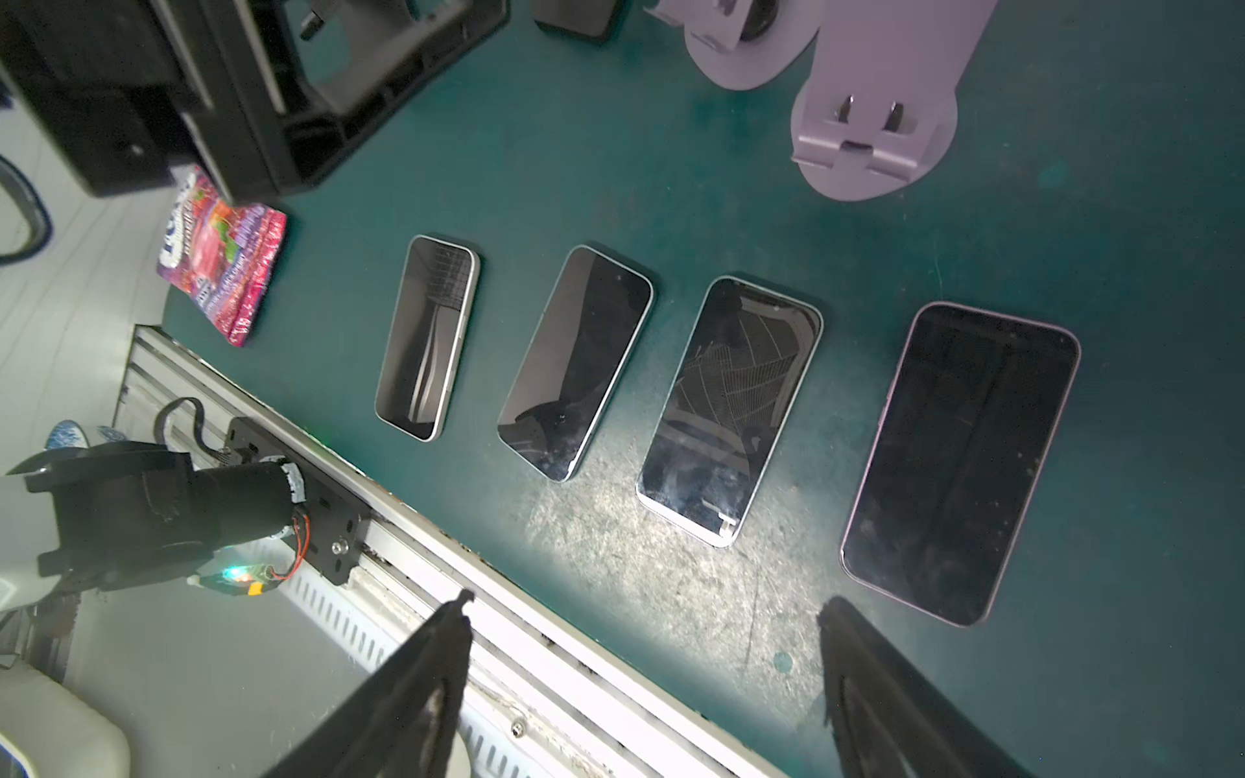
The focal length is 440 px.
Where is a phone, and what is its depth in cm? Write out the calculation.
Location: (987, 368)
Edge pixels: (907, 604), (1004, 315)
Span in pixels = √((1004 - 907)² + (604 - 315)²) = 305 px
Real span ≈ 14.8 cm
Distance from the camera = focal length × real span / span in pixels = 440 × 14.8 / 305 = 21.4 cm
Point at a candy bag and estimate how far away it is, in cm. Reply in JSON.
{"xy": [218, 252], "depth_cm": 41.8}
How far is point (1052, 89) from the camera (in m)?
0.221
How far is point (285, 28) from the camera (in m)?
0.084
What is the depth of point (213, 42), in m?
0.077
